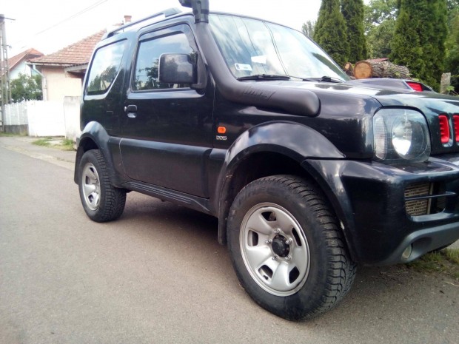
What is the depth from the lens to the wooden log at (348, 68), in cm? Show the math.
Opposite edges: (348, 62), (348, 75)
True size parallel to the image plane ≈ 26.9 cm
Size in the image = 75 - 62 = 13 px
Focal length ≈ 420 px
Depth = focal length × true size / size in the image = 420 × 26.9 / 13 = 869.1 cm
